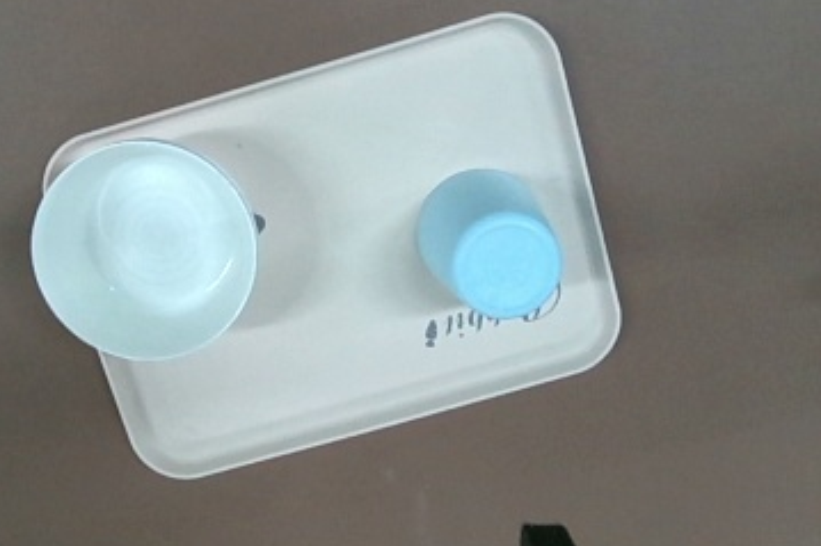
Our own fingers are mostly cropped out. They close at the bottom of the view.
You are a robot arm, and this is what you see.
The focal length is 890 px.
Is it a move to the right to line the TCP up with the light blue cup? Answer yes or no.
Answer: Yes.
How far to the side of the end effector does the white tray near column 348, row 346 lie (m)?
Answer: right 0.028
up or down, end-effector frame, gripper line to the light blue cup, how far
Answer in m.
Answer: up 0.023
